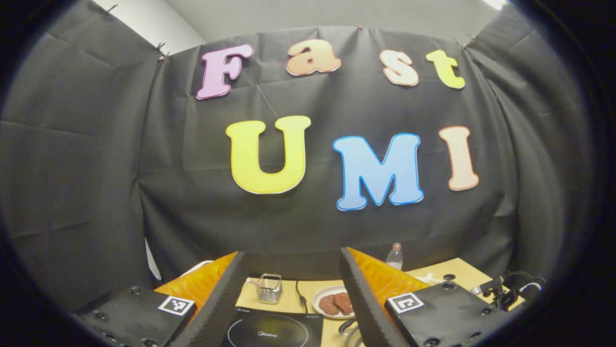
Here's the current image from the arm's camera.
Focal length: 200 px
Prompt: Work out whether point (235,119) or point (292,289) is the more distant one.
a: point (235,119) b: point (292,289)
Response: a

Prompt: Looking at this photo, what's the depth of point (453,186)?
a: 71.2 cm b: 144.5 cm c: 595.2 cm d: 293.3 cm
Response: a

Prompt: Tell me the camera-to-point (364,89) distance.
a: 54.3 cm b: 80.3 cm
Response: b

